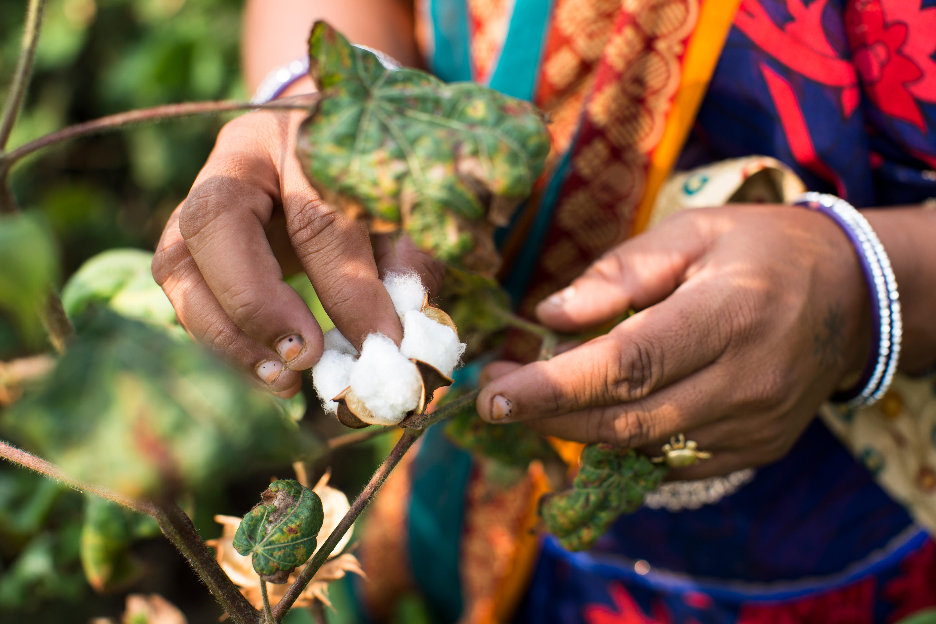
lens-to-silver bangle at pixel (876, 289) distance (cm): 29.4
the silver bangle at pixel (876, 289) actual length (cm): 7.0
